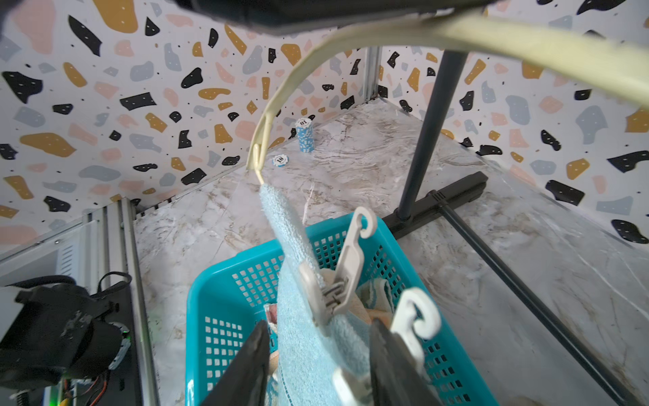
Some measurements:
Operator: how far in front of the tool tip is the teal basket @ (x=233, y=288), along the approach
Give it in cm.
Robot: 16.3 cm.
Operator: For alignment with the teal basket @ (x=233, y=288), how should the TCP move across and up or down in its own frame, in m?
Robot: Left 0.119 m and down 0.148 m.
